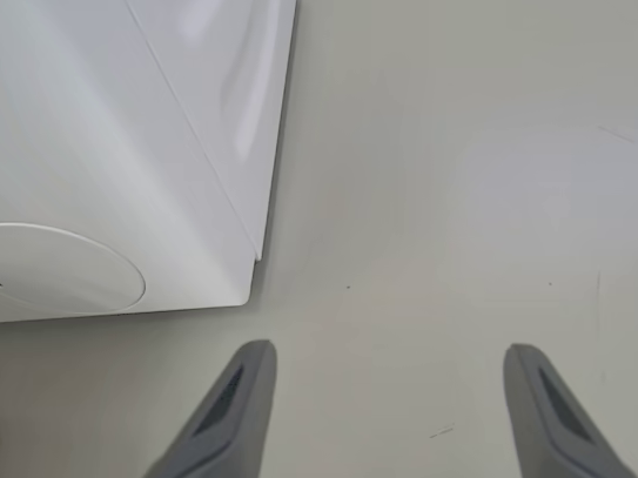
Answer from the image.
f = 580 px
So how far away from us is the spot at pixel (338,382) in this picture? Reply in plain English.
The spot at pixel (338,382) is at a depth of 37.1 centimetres.
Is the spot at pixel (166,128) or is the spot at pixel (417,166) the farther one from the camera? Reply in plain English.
Between the spot at pixel (166,128) and the spot at pixel (417,166), the object deeper in the scene is the spot at pixel (417,166).
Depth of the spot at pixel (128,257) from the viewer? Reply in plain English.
Relative to the camera, the spot at pixel (128,257) sits at a depth of 36.4 centimetres.
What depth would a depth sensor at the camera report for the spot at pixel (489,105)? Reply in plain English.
The picture puts the spot at pixel (489,105) at a depth of 48.8 centimetres.
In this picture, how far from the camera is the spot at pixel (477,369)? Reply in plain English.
Along the camera's viewing axis, the spot at pixel (477,369) is 35.4 centimetres out.
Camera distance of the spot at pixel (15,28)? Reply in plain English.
The spot at pixel (15,28) sits 23.3 centimetres from the camera.
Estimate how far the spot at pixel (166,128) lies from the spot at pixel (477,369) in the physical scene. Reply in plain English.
The straight-line distance between the spot at pixel (477,369) and the spot at pixel (166,128) is 23.0 centimetres.
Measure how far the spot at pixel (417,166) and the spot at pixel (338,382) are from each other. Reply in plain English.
The distance of the spot at pixel (417,166) from the spot at pixel (338,382) is about 18.9 centimetres.
